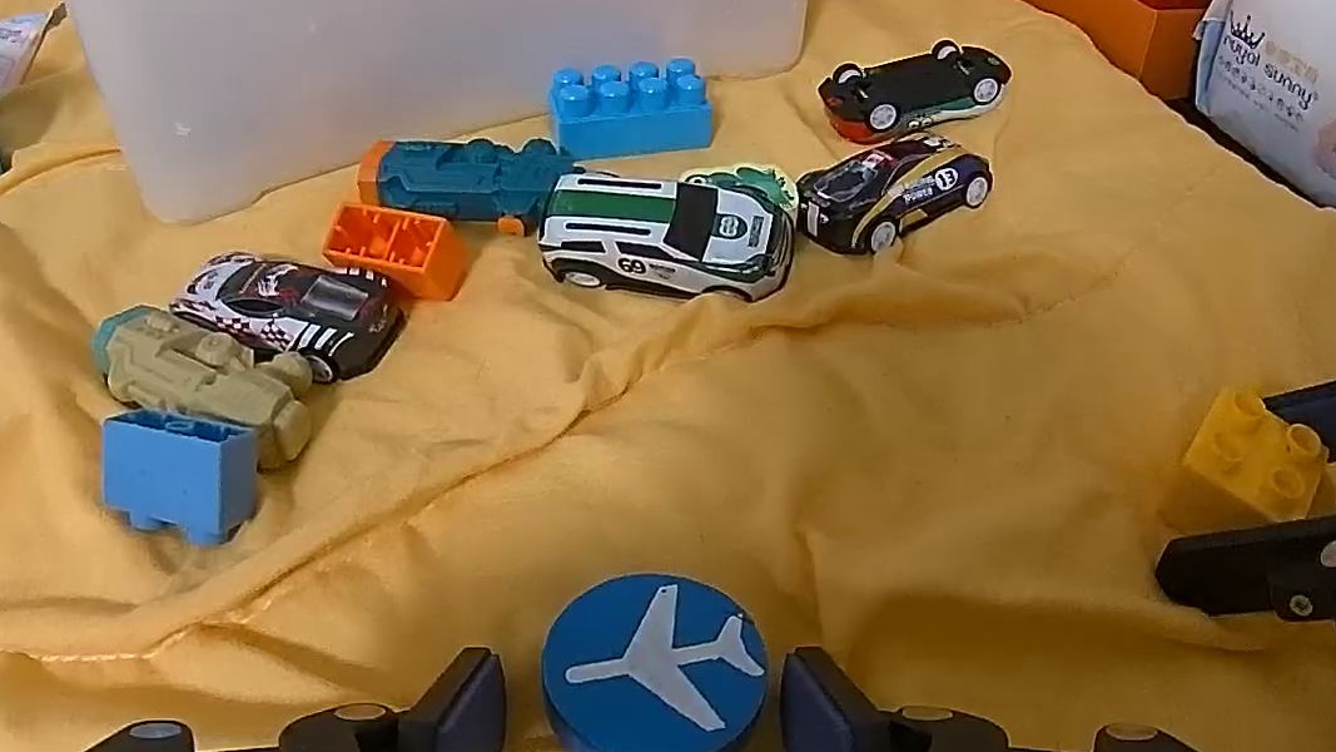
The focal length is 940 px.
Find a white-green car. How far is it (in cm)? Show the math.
Position in the image: (662, 233)
Edges: (542, 227), (791, 248)
Size in the image = sqrt((791 - 542)**2 + (248 - 227)**2) = 250 px
True size ~ 6.0 cm
Depth = focal length * true size / size in the image = 940 * 6.0 / 250 = 22.6 cm
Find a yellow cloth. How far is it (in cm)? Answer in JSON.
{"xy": [768, 448], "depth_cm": 18.5}
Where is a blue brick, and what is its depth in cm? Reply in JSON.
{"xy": [629, 108], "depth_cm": 26.5}
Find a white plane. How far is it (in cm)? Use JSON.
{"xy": [655, 674], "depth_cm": 14.9}
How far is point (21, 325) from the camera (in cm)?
20.4
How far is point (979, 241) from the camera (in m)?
0.235
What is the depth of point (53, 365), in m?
0.196
